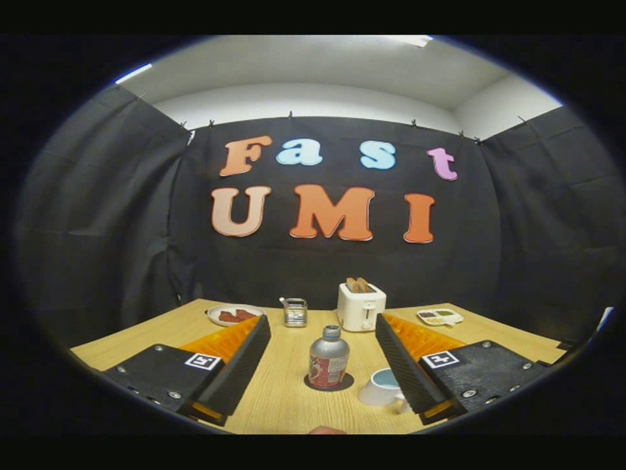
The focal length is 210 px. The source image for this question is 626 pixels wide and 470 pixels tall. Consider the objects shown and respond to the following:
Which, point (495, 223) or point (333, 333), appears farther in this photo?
point (495, 223)

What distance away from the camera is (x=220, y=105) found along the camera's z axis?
1.365 m

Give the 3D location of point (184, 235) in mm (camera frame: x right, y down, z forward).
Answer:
(-754, -1, 1091)

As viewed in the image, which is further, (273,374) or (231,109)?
(231,109)

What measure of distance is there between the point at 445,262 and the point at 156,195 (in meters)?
1.683

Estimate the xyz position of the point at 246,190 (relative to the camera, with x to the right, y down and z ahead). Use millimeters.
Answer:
(-358, -277, 1088)

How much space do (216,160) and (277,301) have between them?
983 millimetres

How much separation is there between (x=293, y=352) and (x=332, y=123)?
1.267 m

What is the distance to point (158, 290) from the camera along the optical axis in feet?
3.134

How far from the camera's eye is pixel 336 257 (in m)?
1.011

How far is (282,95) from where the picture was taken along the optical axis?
138.2cm

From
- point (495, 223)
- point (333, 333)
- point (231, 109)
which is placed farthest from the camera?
point (231, 109)

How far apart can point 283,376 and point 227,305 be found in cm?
55.7

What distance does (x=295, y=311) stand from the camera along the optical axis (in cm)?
70.9

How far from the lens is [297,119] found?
1.097 m

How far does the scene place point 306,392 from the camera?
30.4 centimetres

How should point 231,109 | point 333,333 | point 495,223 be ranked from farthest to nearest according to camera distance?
point 231,109, point 495,223, point 333,333

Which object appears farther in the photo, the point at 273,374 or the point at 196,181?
the point at 196,181

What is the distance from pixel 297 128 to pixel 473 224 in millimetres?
1178

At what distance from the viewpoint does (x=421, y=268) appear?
95.7 cm

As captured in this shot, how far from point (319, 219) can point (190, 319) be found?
782 mm

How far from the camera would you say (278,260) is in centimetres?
103.7

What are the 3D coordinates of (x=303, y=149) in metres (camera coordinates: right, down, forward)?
(-0.053, -0.537, 1.080)
